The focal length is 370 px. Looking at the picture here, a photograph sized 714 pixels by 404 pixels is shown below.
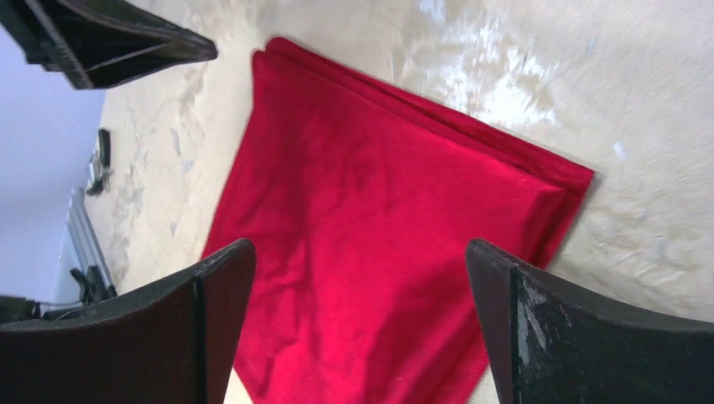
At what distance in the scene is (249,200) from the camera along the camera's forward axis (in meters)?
0.30

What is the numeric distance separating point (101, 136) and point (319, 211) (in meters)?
0.49

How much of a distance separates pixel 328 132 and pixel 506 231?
130 millimetres

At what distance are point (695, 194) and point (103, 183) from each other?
67.6 cm

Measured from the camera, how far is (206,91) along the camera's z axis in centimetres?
35.6

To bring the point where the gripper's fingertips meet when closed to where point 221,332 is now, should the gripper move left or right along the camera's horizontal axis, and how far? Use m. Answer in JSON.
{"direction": "left", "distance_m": 0.043}

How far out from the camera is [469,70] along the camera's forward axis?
0.18m

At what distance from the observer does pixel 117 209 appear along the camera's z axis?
52.1cm

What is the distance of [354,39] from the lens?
0.23m

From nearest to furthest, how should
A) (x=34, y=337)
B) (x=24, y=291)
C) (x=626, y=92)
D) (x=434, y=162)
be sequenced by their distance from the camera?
(x=34, y=337), (x=626, y=92), (x=434, y=162), (x=24, y=291)

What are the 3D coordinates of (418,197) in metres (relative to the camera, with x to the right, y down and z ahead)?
(0.029, -0.006, 0.195)

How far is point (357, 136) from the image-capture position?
0.734ft

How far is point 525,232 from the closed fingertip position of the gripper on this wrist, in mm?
73

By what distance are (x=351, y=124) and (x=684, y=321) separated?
18.8cm

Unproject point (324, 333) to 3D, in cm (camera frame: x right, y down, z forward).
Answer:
(-2.6, 8.2, 23.8)

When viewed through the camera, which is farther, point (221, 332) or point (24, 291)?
point (24, 291)

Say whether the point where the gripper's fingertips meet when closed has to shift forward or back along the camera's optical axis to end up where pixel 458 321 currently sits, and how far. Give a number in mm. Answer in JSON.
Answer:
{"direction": "forward", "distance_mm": 28}

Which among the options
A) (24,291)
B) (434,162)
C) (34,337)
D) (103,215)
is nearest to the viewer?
(34,337)

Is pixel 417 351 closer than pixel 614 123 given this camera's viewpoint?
No

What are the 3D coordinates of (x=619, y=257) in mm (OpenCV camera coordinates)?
(97, 19, 138)

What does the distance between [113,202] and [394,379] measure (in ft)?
1.70

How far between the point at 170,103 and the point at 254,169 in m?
0.20

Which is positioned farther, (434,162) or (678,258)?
(434,162)

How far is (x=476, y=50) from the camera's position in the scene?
0.584 ft

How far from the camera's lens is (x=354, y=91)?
226 millimetres

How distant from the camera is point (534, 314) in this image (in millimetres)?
92

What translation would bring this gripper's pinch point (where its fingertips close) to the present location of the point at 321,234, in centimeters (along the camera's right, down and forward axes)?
(-2.7, 0.2, 9.3)
